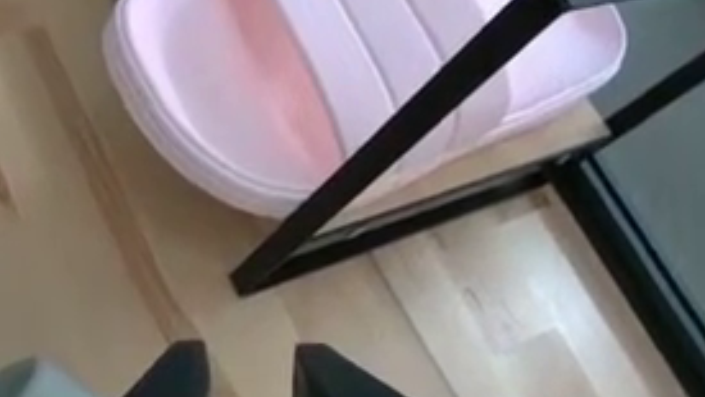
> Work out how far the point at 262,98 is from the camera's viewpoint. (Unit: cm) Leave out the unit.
29.6
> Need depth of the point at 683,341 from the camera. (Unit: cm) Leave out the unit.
42.9
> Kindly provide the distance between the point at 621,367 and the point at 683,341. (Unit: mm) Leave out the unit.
34
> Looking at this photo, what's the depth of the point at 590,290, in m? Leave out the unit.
0.433
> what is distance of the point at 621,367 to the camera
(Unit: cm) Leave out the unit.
41.8
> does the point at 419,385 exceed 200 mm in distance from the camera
yes
